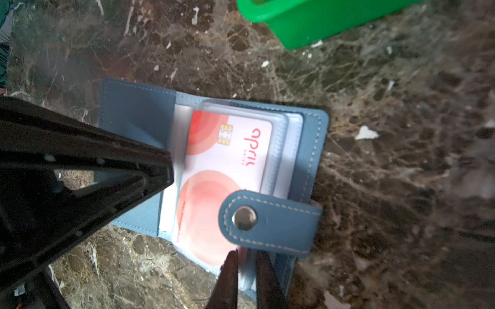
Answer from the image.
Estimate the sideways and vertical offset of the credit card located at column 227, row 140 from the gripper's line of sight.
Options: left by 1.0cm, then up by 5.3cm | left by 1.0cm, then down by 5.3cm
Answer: left by 1.0cm, then up by 5.3cm
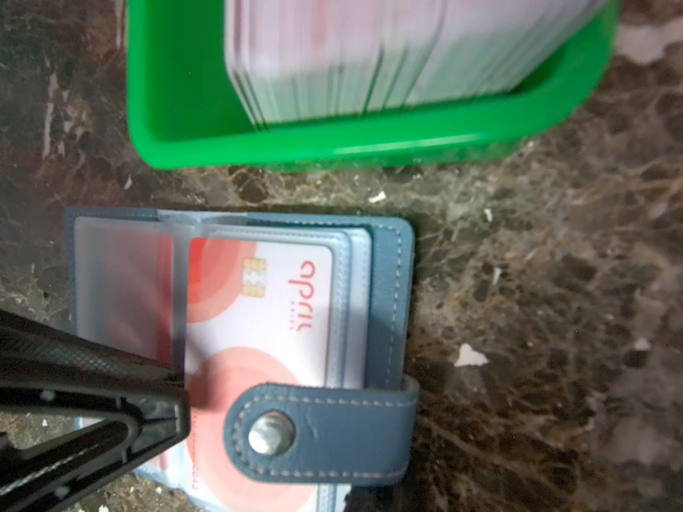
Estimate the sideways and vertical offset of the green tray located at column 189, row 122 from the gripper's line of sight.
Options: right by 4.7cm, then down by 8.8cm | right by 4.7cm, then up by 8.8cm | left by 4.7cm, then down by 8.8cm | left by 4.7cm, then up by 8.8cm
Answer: left by 4.7cm, then up by 8.8cm
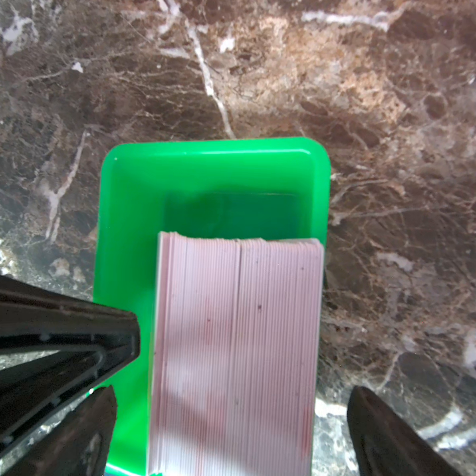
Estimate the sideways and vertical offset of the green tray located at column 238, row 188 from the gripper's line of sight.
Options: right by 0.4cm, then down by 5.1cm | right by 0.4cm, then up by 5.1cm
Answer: right by 0.4cm, then up by 5.1cm
